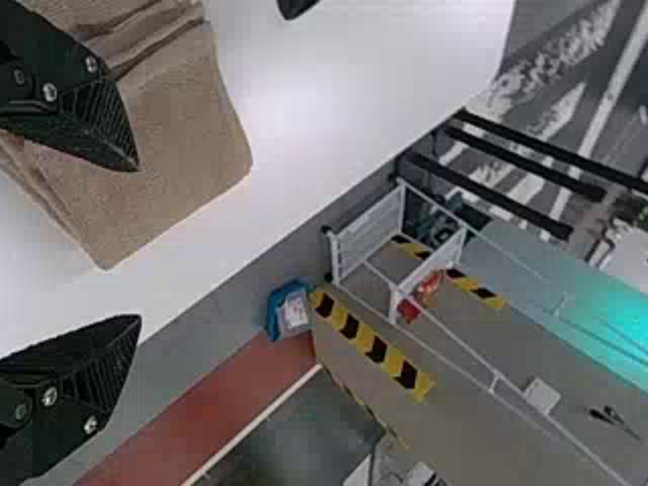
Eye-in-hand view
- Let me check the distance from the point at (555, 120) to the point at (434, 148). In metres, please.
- 2.155 m
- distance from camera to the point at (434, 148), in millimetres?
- 2563 mm
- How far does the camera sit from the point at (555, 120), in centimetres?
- 405.6 cm
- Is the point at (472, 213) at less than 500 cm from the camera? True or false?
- true
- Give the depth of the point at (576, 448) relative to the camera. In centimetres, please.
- 184.7 cm
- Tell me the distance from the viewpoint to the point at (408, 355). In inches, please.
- 85.9 in
